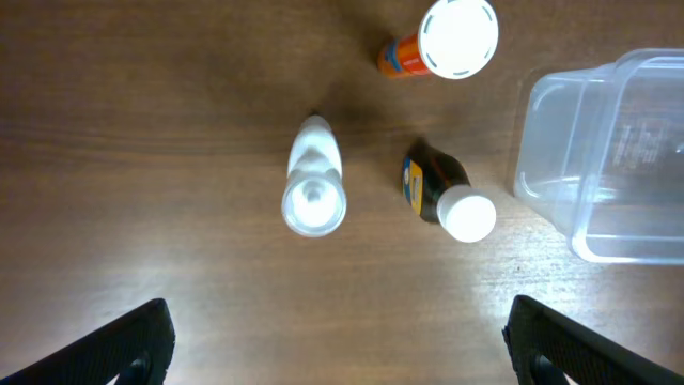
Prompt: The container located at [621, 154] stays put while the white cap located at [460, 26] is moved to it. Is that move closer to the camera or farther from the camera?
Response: farther

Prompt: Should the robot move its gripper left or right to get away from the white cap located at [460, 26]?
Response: left

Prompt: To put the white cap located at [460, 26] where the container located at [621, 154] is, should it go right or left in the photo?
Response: right

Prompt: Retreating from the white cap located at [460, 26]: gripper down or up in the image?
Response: down

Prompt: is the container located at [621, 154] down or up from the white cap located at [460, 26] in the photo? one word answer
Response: down

